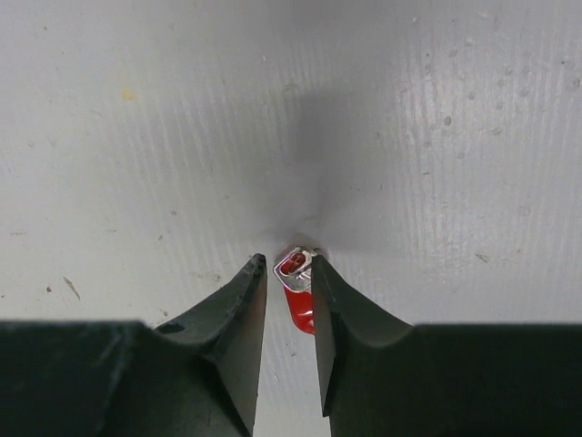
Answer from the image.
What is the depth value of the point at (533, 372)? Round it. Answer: about 3 centimeters
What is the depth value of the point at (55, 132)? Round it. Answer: about 17 centimeters
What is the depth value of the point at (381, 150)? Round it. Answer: about 14 centimeters
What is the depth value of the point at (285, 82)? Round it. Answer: about 14 centimeters
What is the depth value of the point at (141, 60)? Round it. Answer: about 15 centimeters
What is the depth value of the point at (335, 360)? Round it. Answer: about 7 centimeters
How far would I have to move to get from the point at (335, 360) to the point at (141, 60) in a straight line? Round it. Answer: about 14 centimeters
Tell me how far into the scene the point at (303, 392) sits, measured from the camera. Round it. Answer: about 20 centimeters
